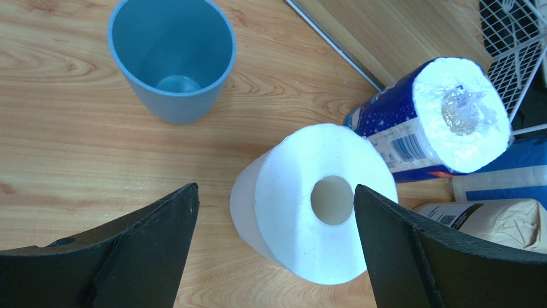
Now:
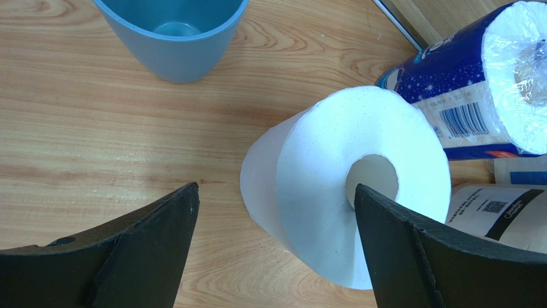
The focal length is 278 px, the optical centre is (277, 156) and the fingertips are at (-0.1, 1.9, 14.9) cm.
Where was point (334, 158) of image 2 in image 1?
[301, 179]
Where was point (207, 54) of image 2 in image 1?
[203, 102]
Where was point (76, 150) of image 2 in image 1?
[92, 181]
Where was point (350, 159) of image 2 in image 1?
[313, 180]
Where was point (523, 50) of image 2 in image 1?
[443, 94]
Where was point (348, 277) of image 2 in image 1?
[315, 274]
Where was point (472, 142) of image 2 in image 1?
[417, 165]
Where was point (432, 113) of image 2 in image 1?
[385, 142]
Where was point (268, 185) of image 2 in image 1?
[250, 203]
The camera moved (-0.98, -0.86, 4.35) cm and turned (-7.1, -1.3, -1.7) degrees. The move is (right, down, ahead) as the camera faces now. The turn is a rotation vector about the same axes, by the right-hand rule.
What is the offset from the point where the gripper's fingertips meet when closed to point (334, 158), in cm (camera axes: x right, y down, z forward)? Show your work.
Same point in image 1: (301, 179)
Lens distortion: small
With the camera's turn undone = (301, 179) rotated by (7.1, 1.3, 1.7) degrees = (307, 145)
Shift in x = 307 - 334 = -27 px
Pixels from centre = 307 - 277 = 30 px
Depth = (focal length × move right - pixels from centre × move ahead) / shift = (278 × (-0.98) - 30 × 4.35) / (-27) = (-272.44 - 130.5) / (-27) = -402.94 / (-27) = 14.9 cm
Right of the camera = (x - centre x) × depth / focal length = (334 - 277) × 14.9 / 278 = 3.1 cm
Down from the camera = (y - centre y) × depth / focal length = (158 - 156) × 14.9 / 278 = 0.1 cm
Offset = (right, down, depth) - fingertips = (3.1, 0.1, 14.9) - (-0.1, 1.9, 14.9) = (3.2, -1.8, 0.0) cm
Between the fingers? maybe
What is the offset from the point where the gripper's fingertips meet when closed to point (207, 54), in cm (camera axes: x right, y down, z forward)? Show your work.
Same point in image 1: (203, 102)
Lens distortion: small
With the camera's turn undone = (203, 102) rotated by (7.1, 1.3, 1.7) degrees = (210, 63)
Shift in y = 63 - 54 = 9 px, too small to triangulate
Estimated depth ≈ 15.5 cm
Right of the camera = (x - centre x) × depth / focal length = (207 - 277) × 15.5 / 278 = -3.9 cm
Down from the camera = (y - centre y) × depth / focal length = (54 - 156) × 15.5 / 278 = -5.7 cm
Offset = (right, down, depth) - fingertips = (-3.9, -5.7, 15.5) - (-0.1, 1.9, 14.9) = (-3.8, -7.6, 0.6) cm
Between the fingers? no
